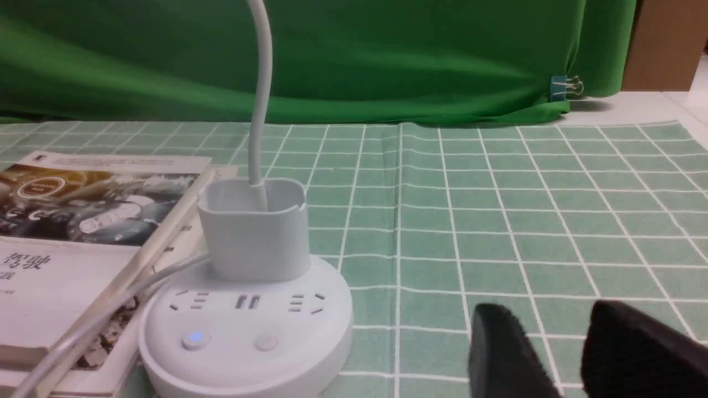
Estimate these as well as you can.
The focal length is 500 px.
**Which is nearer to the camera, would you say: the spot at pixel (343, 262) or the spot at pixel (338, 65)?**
the spot at pixel (343, 262)

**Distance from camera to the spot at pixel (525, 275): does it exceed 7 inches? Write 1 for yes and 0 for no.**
1

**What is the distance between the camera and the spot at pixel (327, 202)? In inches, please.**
19.1 inches

